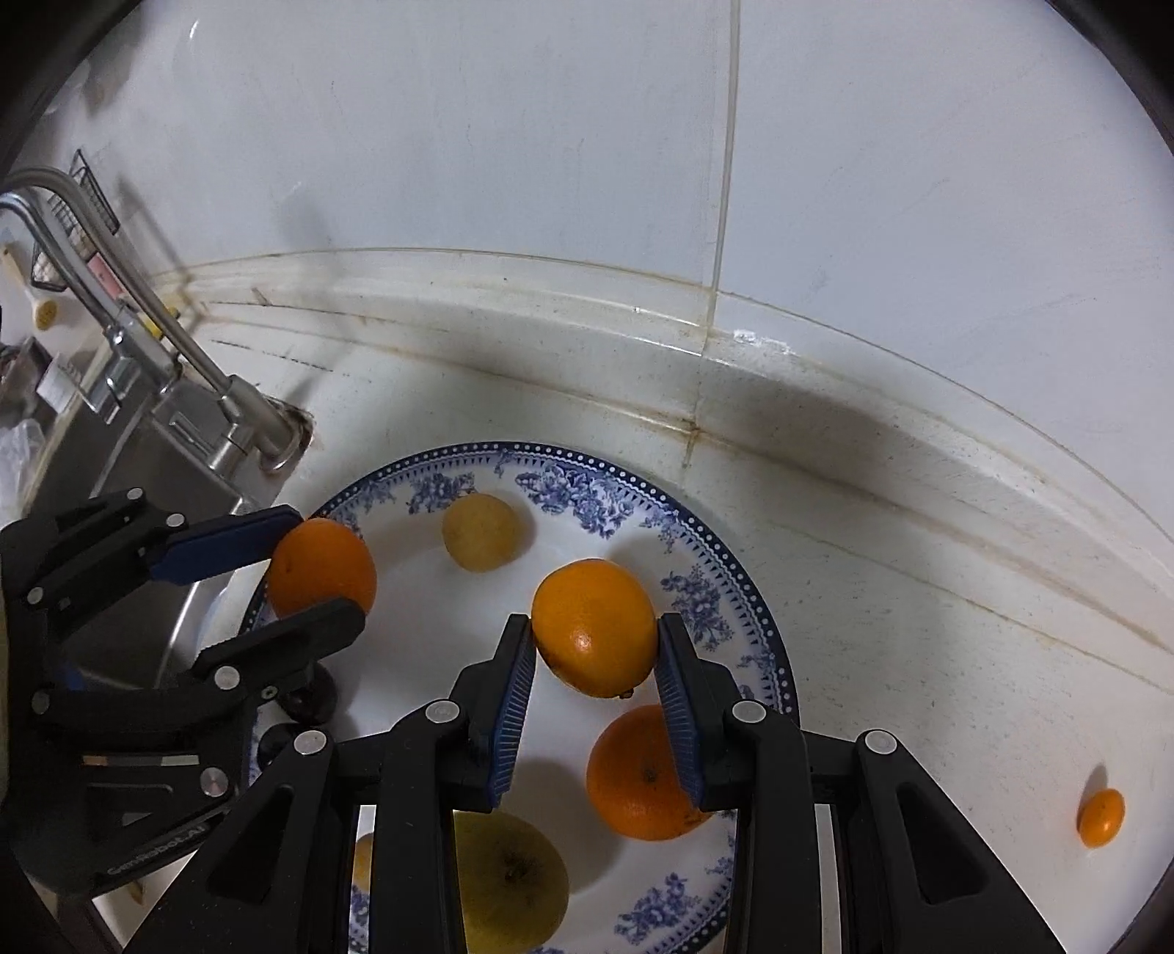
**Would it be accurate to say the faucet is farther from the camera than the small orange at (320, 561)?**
Yes

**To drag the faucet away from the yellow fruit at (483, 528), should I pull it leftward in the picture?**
Yes

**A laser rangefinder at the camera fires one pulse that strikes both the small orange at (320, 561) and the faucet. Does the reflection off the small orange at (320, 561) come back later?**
No

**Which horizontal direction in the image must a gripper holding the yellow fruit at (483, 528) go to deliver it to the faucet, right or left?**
Left

